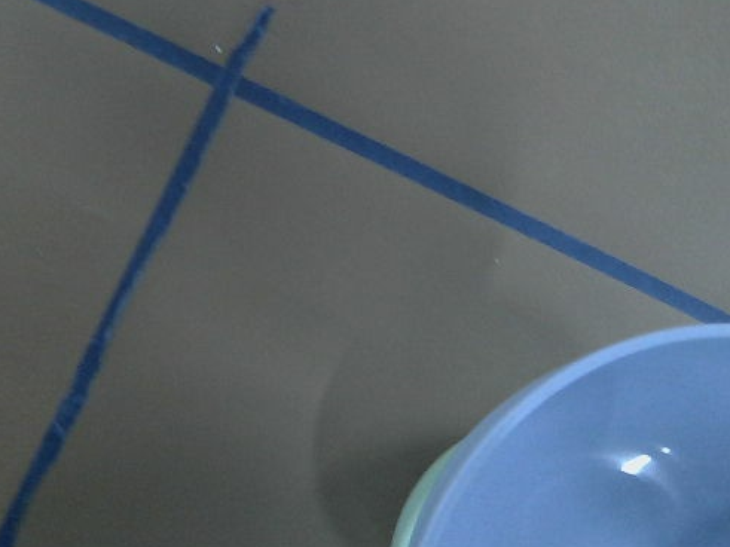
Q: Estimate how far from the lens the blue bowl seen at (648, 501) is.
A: About 8.7 in
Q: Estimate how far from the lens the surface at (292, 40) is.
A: About 13.2 in
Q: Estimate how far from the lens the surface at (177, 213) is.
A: About 12.8 in
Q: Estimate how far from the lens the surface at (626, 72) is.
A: About 14.3 in
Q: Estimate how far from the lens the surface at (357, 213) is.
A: About 13.4 in
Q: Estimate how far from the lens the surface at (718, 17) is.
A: About 14.6 in
